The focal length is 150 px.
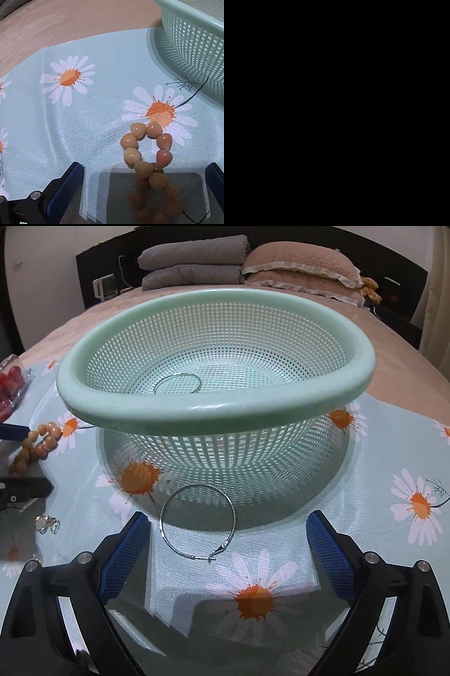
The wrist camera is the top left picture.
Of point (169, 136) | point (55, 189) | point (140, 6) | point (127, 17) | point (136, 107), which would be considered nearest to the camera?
point (55, 189)

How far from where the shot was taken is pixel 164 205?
0.079 m

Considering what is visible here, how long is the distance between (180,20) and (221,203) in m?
0.135

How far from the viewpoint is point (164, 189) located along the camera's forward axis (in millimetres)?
81

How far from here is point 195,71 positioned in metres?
0.134

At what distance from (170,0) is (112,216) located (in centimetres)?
16.0

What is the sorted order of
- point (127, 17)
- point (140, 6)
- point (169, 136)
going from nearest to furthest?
point (169, 136) < point (127, 17) < point (140, 6)

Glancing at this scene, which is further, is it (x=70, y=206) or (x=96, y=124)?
(x=96, y=124)

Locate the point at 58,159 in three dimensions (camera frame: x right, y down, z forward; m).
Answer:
(-0.044, 0.036, 0.110)

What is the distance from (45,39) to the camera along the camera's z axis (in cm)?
21.3

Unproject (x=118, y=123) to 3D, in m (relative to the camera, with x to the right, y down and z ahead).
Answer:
(0.005, 0.009, 0.118)

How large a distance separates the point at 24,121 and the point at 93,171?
0.089 metres

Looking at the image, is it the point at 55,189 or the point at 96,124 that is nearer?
the point at 55,189

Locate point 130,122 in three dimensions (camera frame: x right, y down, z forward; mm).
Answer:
(14, 8, 117)

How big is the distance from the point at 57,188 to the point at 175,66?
14.9cm

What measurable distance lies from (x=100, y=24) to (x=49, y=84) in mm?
126

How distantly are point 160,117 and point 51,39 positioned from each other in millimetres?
206

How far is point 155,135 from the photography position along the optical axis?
104 millimetres

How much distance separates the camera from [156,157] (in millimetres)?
96

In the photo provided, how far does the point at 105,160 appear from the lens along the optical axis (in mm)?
105

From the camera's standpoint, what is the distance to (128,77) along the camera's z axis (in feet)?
0.457

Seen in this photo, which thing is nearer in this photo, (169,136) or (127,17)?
(169,136)

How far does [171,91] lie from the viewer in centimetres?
12.5
